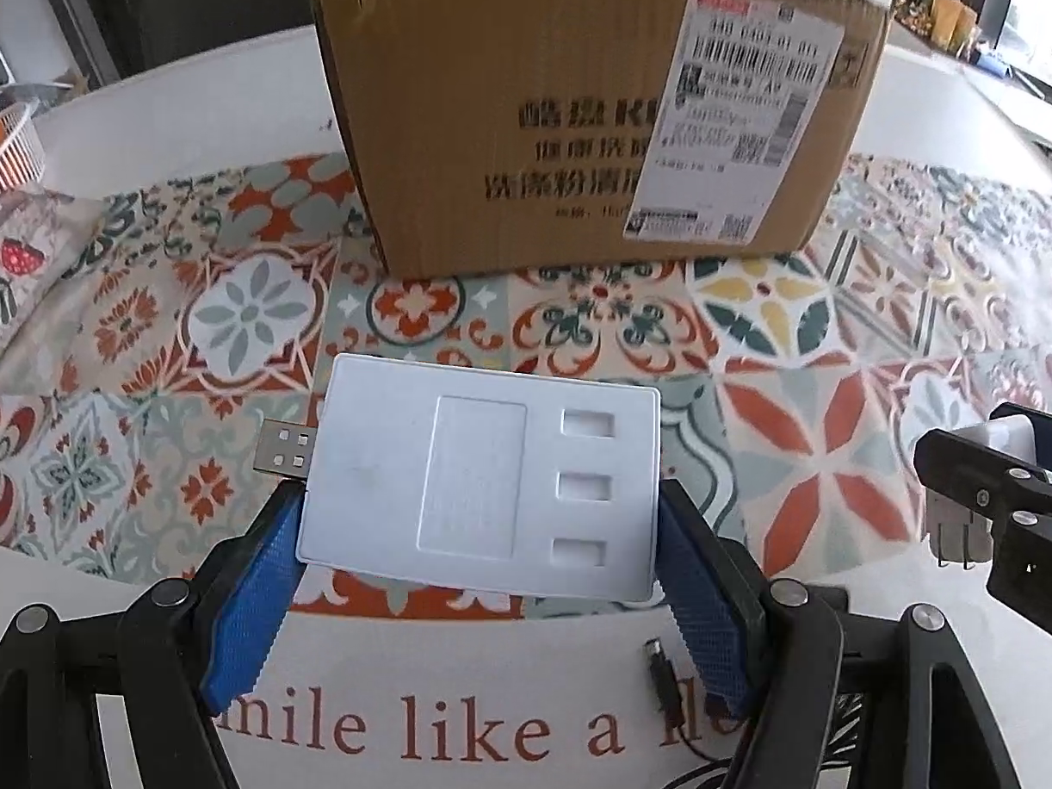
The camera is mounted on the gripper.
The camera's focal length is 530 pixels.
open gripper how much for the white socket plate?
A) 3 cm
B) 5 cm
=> B)
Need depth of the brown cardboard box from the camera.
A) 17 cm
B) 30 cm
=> A)
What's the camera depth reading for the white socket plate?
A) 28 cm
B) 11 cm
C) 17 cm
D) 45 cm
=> B)
